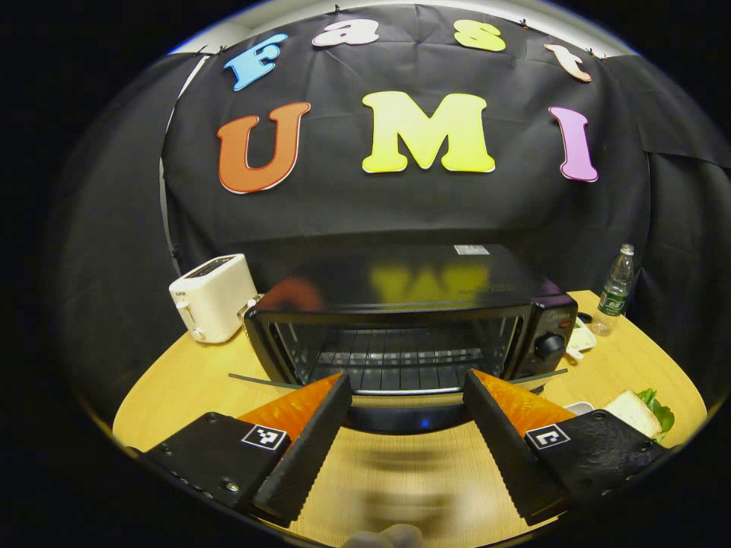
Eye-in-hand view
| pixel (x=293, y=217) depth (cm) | 56.6 |
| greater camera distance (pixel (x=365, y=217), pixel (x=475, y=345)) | pixel (x=365, y=217) |
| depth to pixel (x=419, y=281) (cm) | 22.6 |
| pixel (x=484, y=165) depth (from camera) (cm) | 48.2 |
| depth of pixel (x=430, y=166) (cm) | 50.3 |
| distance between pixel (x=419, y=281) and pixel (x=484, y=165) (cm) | 46.2 |
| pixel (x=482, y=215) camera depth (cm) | 51.7 |
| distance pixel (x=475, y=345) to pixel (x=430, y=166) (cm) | 45.3 |
